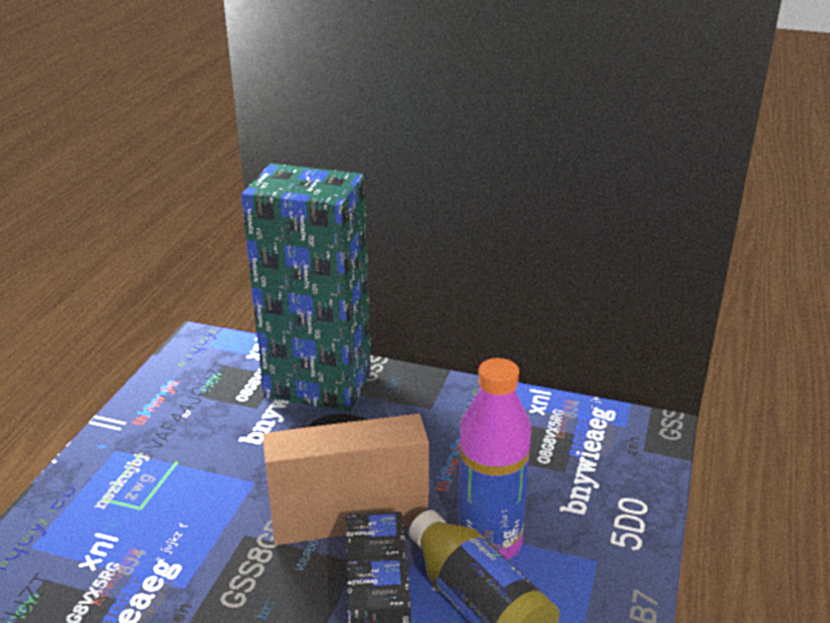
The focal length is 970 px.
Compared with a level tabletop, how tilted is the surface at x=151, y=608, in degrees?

0 degrees.

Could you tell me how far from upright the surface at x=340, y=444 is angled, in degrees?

90 degrees.

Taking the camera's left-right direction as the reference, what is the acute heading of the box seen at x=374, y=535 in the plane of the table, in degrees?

85 degrees.

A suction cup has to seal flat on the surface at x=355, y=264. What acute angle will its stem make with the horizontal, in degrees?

0 degrees.

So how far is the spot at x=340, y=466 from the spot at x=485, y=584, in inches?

6 inches.

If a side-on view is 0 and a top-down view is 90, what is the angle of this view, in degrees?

33 degrees.

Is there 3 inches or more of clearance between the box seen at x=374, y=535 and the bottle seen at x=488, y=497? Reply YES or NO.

NO.

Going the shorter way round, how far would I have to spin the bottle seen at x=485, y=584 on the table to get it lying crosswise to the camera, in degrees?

54 degrees.

